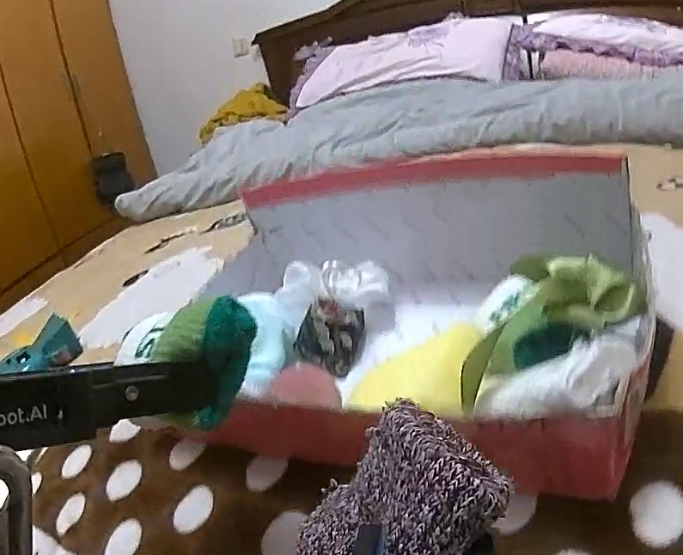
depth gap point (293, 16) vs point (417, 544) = 220.3 centimetres
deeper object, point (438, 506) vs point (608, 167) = Point (608, 167)
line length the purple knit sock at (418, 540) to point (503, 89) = 110.7 centimetres
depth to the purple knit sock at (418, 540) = 9.8 centimetres
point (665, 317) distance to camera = 29.1 centimetres
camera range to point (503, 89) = 105.1 centimetres
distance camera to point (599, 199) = 27.6 centimetres
